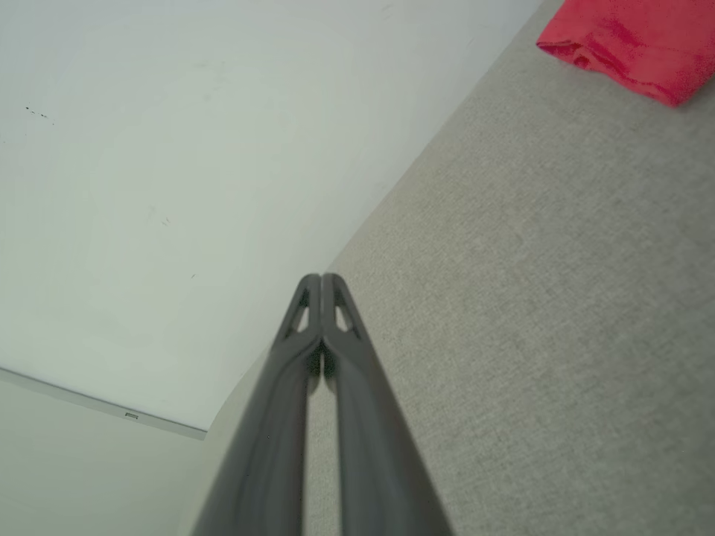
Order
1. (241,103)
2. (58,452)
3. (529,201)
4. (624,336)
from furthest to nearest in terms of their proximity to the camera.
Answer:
(58,452) > (241,103) > (529,201) > (624,336)

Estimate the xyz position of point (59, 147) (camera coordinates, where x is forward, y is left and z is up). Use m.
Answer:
(0.564, 0.514, 0.208)

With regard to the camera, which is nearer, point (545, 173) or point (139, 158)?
point (545, 173)

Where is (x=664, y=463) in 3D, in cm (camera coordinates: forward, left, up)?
(13.1, -10.5, -6.7)

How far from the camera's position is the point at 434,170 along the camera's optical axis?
354 mm

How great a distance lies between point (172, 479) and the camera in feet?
3.357

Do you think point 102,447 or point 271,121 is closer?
point 271,121

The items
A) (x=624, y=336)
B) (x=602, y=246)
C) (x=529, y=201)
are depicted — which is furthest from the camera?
(x=529, y=201)

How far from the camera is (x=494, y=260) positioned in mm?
230

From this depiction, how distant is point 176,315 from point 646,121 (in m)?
0.851

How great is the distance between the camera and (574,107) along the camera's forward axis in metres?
0.231

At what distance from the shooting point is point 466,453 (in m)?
0.193

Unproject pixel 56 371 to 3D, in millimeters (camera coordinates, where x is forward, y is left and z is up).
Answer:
(894, 818, -282)

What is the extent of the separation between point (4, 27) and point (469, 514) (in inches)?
31.41

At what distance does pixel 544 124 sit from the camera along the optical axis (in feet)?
0.810

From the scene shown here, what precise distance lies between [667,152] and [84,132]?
729 mm

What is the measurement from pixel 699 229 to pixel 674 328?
0.041 meters

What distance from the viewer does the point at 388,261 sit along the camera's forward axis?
1.141 feet

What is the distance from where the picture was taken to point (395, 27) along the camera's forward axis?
512 millimetres

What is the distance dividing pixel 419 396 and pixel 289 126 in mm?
486

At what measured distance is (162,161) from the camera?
0.593 meters

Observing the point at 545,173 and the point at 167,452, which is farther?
the point at 167,452

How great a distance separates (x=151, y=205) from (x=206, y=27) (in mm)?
322
